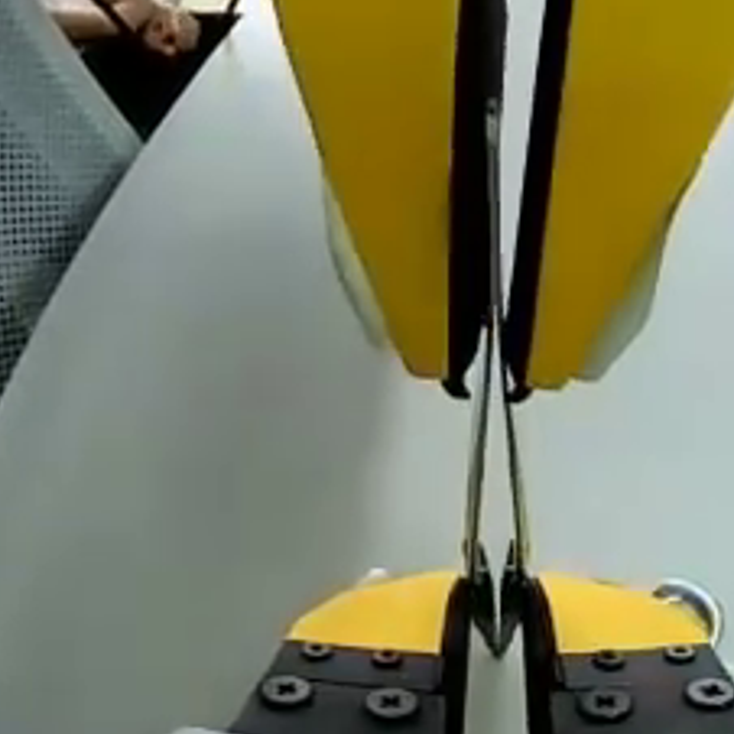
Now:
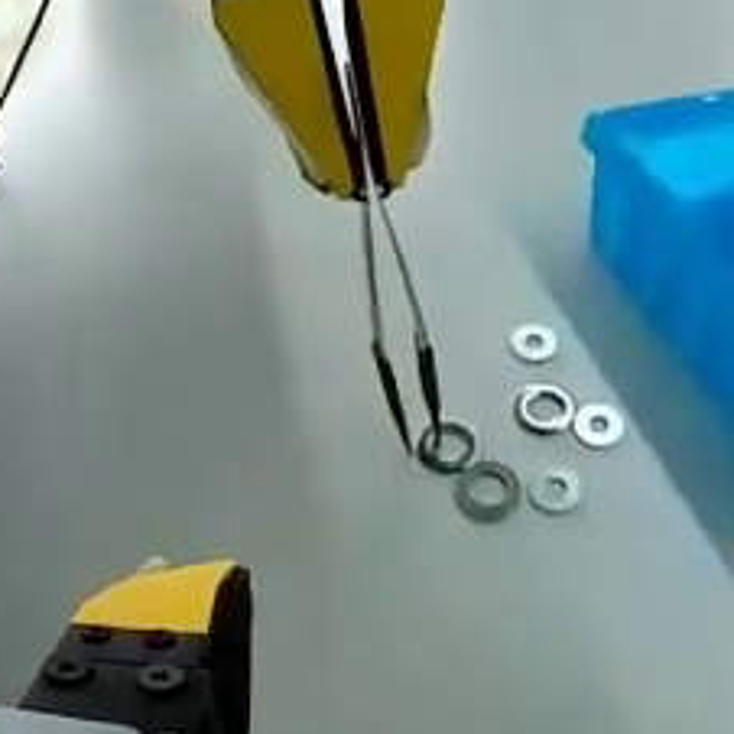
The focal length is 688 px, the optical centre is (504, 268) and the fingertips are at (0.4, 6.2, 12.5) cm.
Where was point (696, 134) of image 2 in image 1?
out of view
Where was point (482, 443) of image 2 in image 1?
[722, 633]
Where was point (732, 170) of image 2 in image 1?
out of view
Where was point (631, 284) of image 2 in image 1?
out of view
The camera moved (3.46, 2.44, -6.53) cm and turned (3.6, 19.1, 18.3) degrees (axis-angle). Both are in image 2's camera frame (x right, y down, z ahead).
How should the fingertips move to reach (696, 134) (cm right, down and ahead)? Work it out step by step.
Match in image 1: out of view, so can't triangulate
Depth by eye: about 27.0 cm
Right of the camera: about 7.9 cm
Down from the camera: about -5.5 cm
From the fingertips = (right, down, depth) - fingertips = (7.9, -5.5, 27.0) - (0.4, 6.2, 12.5) = (7.5, -11.7, 14.5) cm
If I closed now, would that point be between the fingertips? no
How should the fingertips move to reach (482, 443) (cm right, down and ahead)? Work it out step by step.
Match in image 1: (722, 633)
Lens distortion: too large to triangulate
Depth by eye: about 20.5 cm
Right of the camera = (x - centre x) * depth / focal length = (482 - 504) * 20.5 / 688 = -0.7 cm
Down from the camera = (y - centre y) * depth / focal length = (443 - 268) * 20.5 / 688 = 5.2 cm
From the fingertips = (right, down, depth) - fingertips = (-0.7, 5.2, 20.5) - (0.4, 6.2, 12.5) = (-1.1, -1.0, 8.0) cm
If I closed now, would that point be between the fingertips? no
